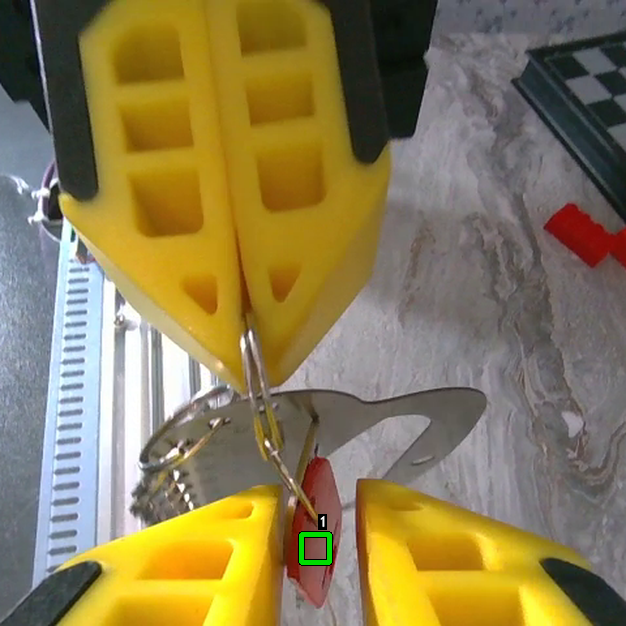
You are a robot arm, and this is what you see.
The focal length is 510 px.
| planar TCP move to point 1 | 0.1 cm left and 1.6 cm down. |
